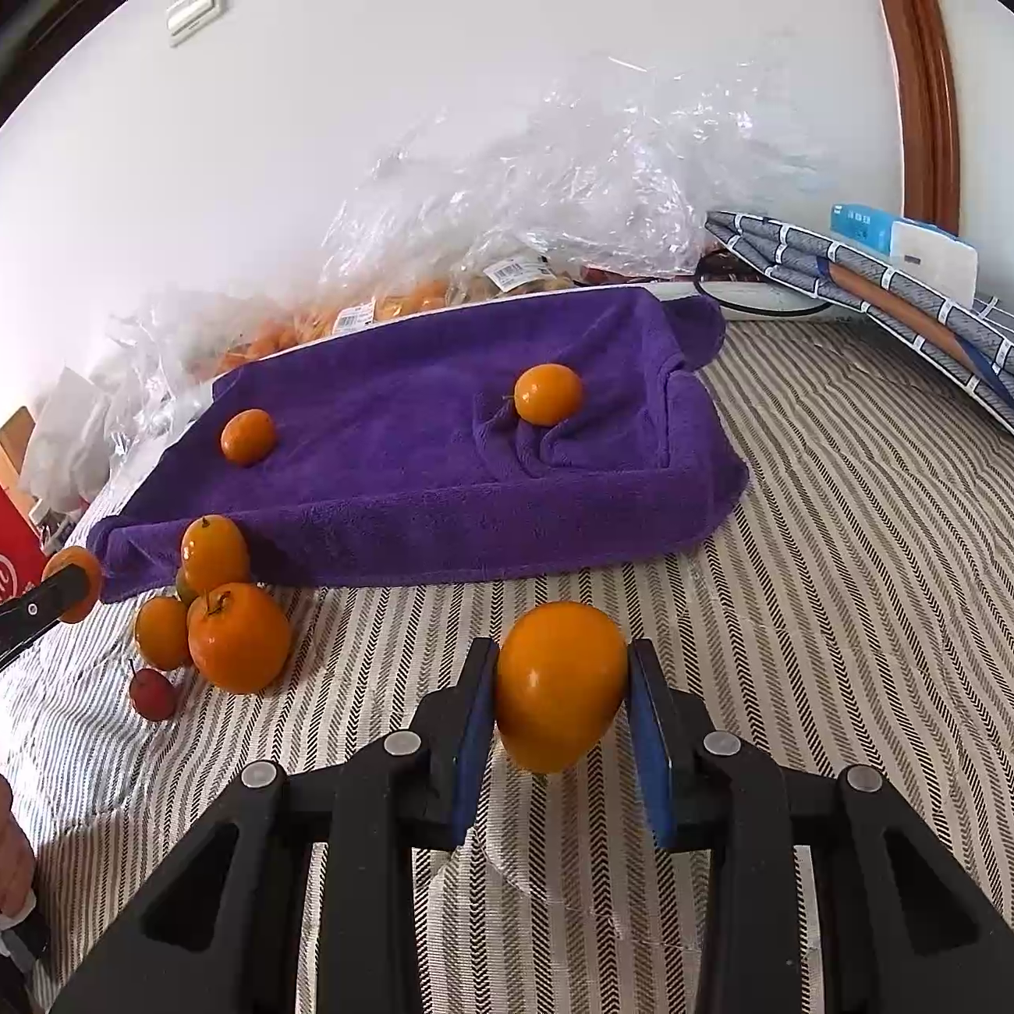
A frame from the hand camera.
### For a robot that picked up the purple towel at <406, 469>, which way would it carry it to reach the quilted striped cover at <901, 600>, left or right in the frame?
Right.

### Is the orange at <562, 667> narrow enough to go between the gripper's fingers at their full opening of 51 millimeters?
Yes.

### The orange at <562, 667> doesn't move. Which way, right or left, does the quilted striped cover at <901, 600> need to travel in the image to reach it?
Left.

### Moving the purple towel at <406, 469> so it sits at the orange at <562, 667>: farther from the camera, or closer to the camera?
Closer.

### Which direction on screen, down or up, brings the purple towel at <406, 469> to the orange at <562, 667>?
Down.

